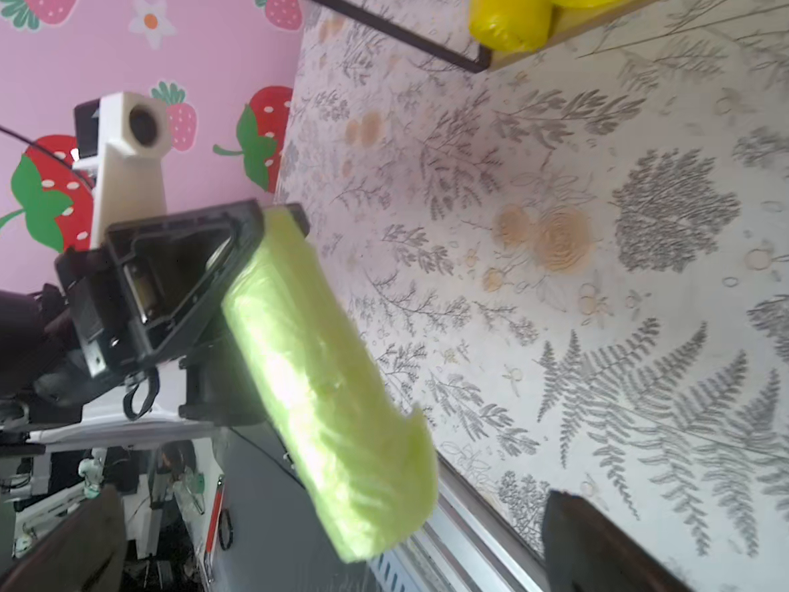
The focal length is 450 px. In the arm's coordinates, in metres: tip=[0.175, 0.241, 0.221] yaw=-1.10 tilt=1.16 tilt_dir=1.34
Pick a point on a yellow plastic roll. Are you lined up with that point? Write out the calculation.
Yellow plastic roll: at (361, 451)
Spot straight below the gripper: (755, 440)
Error right in the image ~ -0.060 m
Error up in the image ~ 0.001 m
Image right, in the arm's axes = (cos(yaw), sin(yaw)) = (cos(-1.10), sin(-1.10)) = (0.454, -0.891)
Image up, in the arm's axes = (-sin(yaw), cos(yaw)) = (0.891, 0.454)
Move = error right * image right + error up * image up = -0.060 * (0.454, -0.891) + 0.001 * (0.891, 0.454) = (-0.026, 0.054) m
New position = tip + move = (0.175, 0.241) + (-0.026, 0.054) = (0.149, 0.295) m
Distance to move = sqrt((-0.026)**2 + 0.054**2) = 0.060 m
Lined up (within 0.02 m)? 0.060 >= 0.02, so no
